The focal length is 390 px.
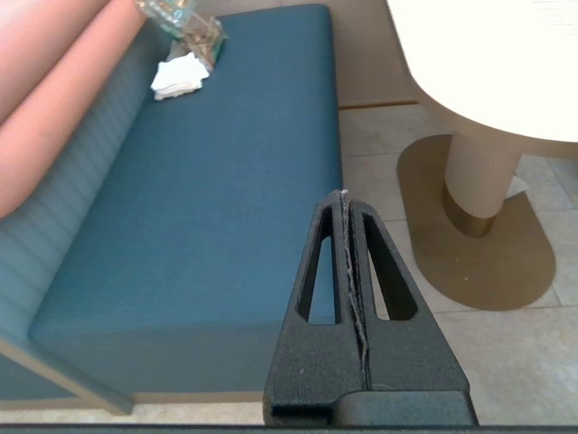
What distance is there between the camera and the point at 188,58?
3.595ft

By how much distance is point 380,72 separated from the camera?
5.004ft

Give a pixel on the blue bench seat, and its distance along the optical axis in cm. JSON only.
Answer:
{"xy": [209, 181], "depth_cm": 79.3}

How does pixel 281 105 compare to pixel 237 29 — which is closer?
pixel 281 105

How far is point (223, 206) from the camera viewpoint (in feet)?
2.43

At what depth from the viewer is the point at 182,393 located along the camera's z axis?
0.86 meters

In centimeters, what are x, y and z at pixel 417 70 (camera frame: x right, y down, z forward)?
(14.4, -16.4, 43.3)

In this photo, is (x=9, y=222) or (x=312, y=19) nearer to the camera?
(x=9, y=222)

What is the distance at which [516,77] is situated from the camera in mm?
403

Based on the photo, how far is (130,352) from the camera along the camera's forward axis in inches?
26.15

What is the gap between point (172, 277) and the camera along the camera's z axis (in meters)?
0.65

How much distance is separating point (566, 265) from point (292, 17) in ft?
3.63

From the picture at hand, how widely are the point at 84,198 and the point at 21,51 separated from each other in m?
0.28

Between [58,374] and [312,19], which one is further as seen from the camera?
[312,19]

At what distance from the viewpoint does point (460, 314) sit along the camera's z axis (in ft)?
3.29

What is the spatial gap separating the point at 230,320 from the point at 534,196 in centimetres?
111.2

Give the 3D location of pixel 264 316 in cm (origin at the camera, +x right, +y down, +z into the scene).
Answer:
(-3.5, 14.6, 57.8)

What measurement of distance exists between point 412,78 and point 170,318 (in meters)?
0.47
